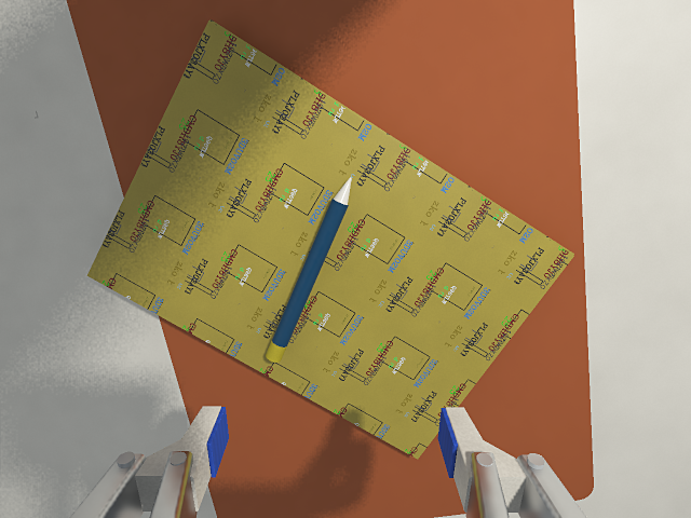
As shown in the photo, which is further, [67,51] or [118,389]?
[118,389]

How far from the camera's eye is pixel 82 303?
0.248 metres

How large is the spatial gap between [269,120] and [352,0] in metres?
0.073

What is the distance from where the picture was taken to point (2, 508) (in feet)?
0.933

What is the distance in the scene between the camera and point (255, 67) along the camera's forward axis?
0.203 meters

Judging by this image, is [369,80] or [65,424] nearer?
[369,80]

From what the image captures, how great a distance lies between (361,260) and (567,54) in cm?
15.0

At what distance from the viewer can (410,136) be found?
22.1cm

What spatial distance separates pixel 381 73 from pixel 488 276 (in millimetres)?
123

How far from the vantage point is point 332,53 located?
0.696 ft

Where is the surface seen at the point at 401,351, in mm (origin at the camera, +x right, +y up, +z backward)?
(32, -54, -236)

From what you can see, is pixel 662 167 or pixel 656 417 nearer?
pixel 662 167

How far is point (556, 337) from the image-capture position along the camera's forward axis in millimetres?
245

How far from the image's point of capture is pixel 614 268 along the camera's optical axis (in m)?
0.235

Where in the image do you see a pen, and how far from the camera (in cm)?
(309,273), 21.7 cm

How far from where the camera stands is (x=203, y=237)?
224mm

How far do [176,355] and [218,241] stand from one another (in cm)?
8.4

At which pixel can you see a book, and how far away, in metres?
(383,271), 0.226 metres

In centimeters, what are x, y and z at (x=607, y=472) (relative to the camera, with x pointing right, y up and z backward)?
(17.1, -13.9, -26.6)
